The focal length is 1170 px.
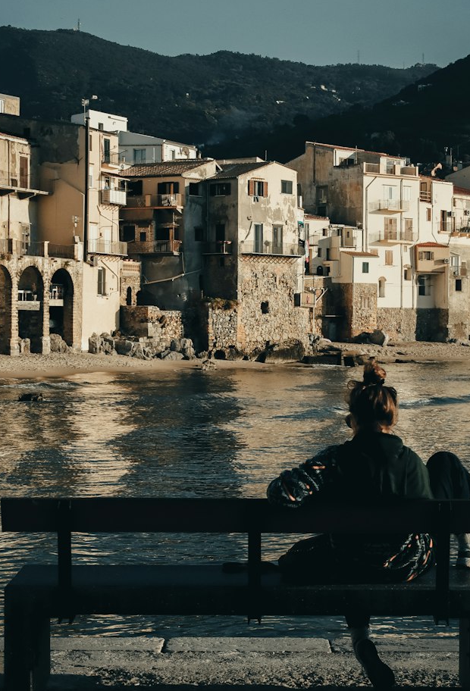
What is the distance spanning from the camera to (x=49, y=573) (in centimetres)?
593

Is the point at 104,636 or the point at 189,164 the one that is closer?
the point at 104,636

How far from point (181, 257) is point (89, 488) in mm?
50180

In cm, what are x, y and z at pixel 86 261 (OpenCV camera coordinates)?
(-787, -450, 6204)

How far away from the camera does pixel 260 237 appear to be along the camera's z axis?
69201 millimetres

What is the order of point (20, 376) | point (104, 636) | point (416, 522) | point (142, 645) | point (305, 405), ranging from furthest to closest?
point (20, 376)
point (305, 405)
point (104, 636)
point (142, 645)
point (416, 522)

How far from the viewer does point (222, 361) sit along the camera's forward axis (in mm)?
64768

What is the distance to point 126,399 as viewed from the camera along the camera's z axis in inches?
1550

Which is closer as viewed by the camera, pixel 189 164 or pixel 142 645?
pixel 142 645

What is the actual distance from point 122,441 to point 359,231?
5469 centimetres

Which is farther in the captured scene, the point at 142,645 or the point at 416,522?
the point at 142,645

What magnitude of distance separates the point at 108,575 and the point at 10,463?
51.3 ft

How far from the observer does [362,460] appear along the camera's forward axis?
5.67 meters

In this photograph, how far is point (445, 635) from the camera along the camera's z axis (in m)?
8.35

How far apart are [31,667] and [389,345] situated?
7272 cm

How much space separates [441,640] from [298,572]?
1738 mm

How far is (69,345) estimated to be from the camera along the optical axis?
198 ft

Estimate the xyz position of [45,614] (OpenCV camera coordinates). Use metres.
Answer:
(-0.90, 1.29, 5.64)

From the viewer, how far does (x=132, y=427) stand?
2916 centimetres

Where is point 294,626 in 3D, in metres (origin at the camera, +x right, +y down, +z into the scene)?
(0.46, 2.16, 9.04)

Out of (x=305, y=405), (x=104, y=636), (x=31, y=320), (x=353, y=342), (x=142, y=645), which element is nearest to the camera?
(x=142, y=645)

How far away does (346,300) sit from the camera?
77.1 metres

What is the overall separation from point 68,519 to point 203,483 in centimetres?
1331
